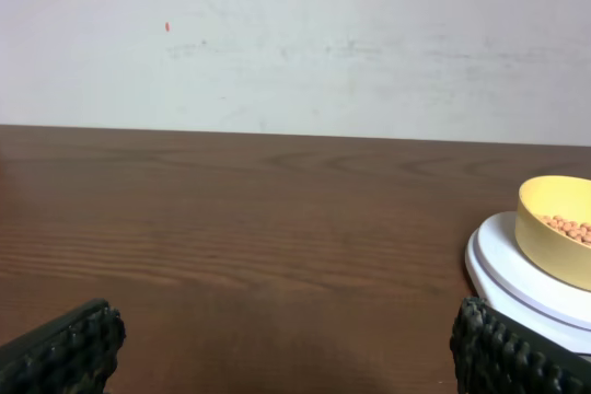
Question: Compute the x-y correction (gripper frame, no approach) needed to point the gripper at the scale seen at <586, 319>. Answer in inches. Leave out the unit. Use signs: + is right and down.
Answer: (8.5, 4.7)

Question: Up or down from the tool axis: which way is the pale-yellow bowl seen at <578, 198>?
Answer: down

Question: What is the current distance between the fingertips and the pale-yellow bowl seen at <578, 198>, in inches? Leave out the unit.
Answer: 14.0

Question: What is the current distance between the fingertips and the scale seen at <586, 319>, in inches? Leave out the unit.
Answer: 10.9

